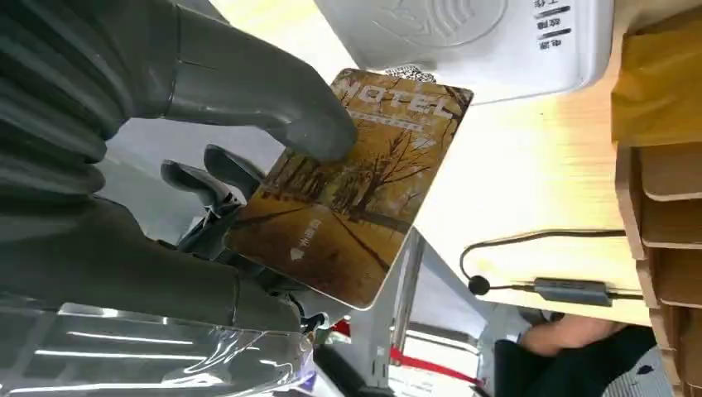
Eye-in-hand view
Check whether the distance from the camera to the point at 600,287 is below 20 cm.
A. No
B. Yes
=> A
